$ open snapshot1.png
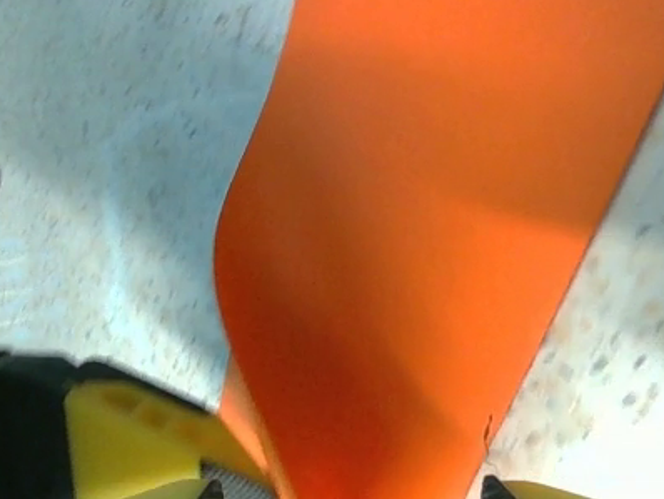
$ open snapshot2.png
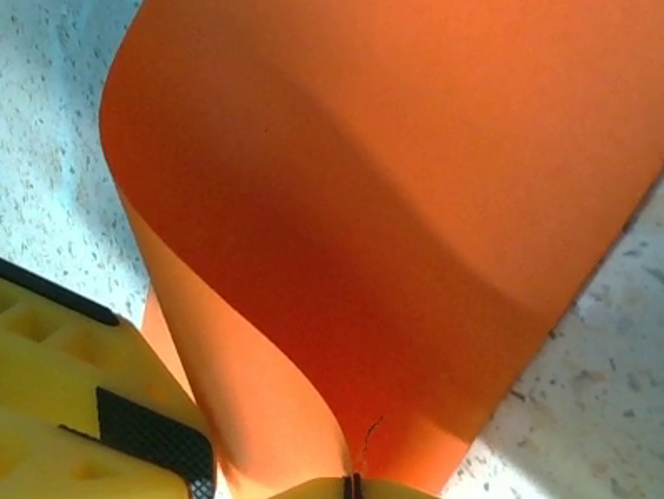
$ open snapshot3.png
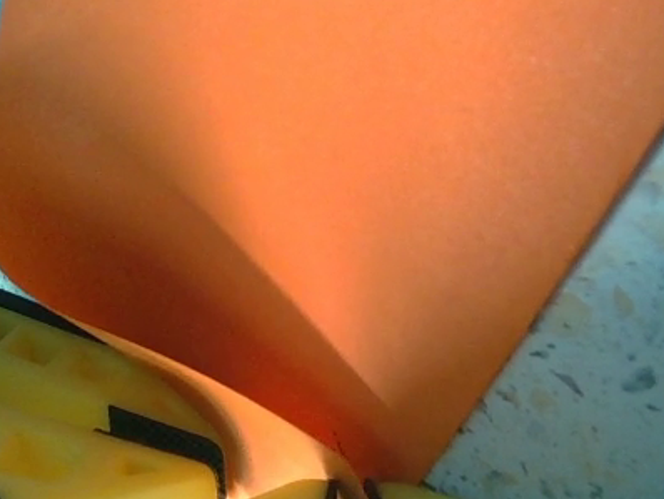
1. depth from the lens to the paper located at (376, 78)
About 7.2 cm.
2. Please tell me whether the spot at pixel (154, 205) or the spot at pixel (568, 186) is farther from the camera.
The spot at pixel (154, 205).
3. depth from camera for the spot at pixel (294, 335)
About 9.3 cm.
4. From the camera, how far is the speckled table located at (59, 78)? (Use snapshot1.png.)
About 29.7 cm.
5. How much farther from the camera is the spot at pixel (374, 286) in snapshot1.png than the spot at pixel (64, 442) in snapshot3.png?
6.0 cm.
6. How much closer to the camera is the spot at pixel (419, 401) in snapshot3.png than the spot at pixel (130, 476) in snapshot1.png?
8.7 cm.
